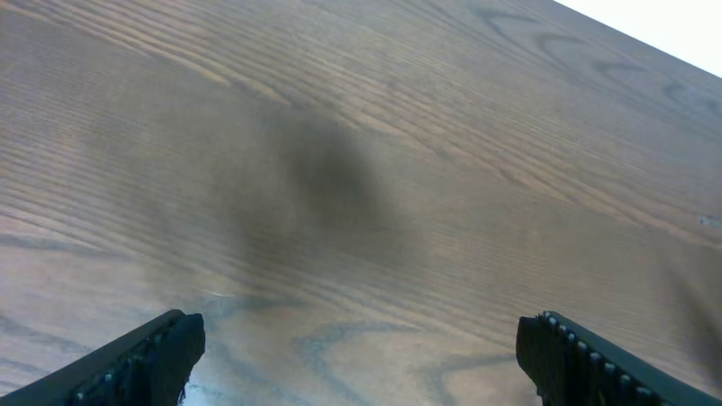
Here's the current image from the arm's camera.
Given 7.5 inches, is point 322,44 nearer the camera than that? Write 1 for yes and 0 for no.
0
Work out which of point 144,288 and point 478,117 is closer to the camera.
point 144,288
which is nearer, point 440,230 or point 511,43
point 440,230
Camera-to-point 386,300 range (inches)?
12.9 inches
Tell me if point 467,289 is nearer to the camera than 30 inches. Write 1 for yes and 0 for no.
1
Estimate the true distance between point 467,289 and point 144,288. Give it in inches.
11.0 inches
